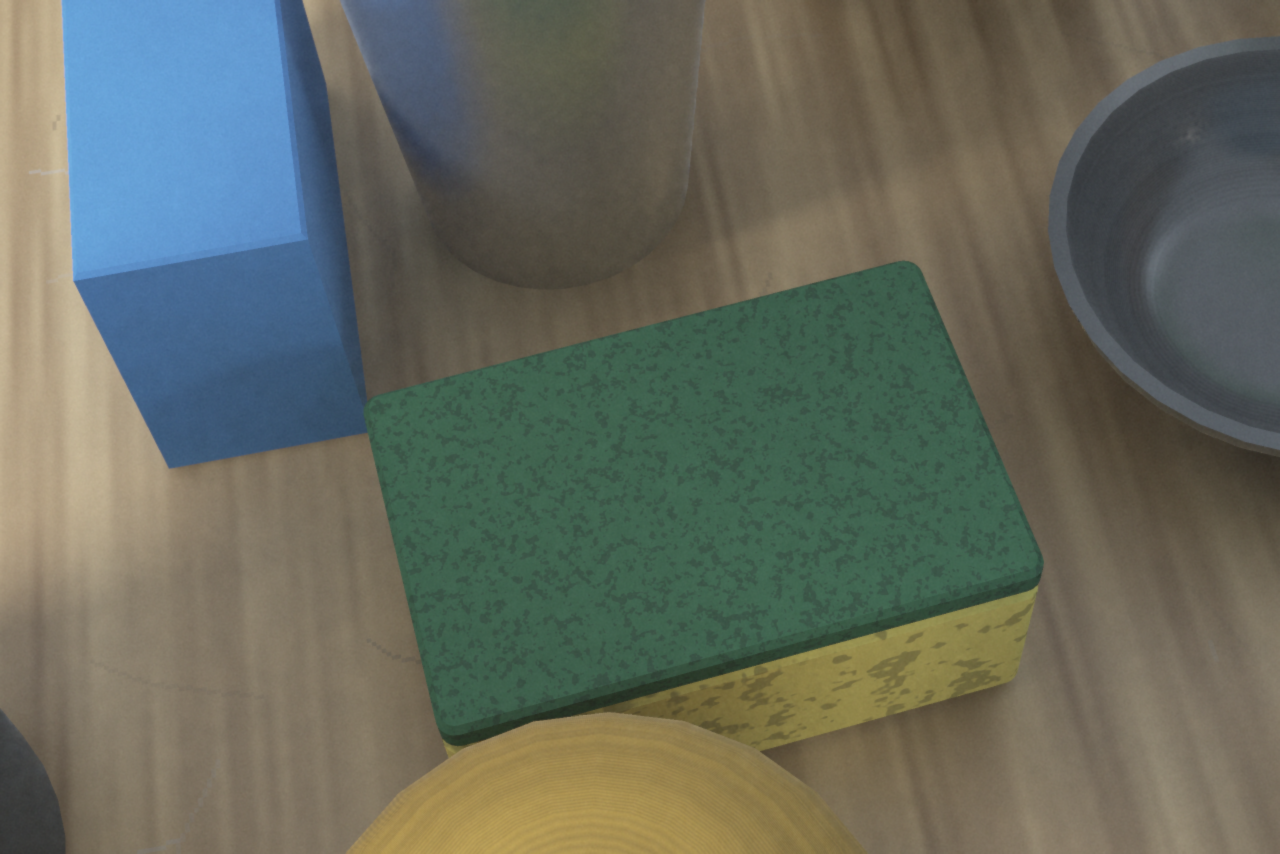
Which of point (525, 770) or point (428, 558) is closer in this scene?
point (525, 770)

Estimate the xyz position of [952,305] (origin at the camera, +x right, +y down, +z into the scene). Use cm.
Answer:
(5.6, -2.2, 36.5)

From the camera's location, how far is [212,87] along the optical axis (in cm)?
32.4

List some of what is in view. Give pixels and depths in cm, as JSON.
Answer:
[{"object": "box", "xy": [212, 222], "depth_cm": 31.0}]

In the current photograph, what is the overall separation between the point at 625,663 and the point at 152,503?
4.19 inches

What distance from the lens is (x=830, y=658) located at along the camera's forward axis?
0.977ft

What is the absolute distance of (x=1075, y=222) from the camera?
350mm

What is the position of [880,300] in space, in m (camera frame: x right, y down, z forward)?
(0.038, -0.020, 0.318)

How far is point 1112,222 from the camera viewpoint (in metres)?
0.360

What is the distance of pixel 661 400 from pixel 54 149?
6.00 inches

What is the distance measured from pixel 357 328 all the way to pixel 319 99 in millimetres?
44

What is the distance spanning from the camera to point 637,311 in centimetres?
36.8

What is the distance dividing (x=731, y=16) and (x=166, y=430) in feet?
0.460

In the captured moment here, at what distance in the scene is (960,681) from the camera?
1.047 ft

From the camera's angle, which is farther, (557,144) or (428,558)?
(557,144)

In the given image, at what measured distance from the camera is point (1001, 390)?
0.355 meters

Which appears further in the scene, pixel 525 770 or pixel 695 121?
pixel 695 121

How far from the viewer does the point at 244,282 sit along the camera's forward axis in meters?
0.314
